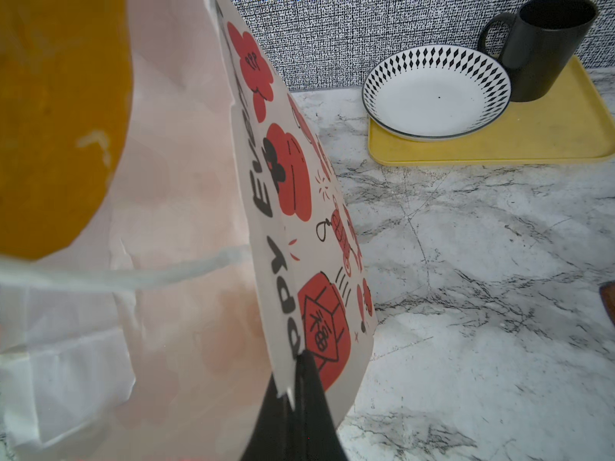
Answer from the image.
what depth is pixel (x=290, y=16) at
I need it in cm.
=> 44.7
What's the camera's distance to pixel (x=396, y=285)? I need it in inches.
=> 13.0
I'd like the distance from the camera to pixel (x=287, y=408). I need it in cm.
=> 7.1
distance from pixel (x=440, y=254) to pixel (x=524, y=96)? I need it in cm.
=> 28.8
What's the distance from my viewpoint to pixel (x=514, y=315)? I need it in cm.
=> 29.7
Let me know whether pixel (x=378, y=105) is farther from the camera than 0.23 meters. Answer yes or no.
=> yes
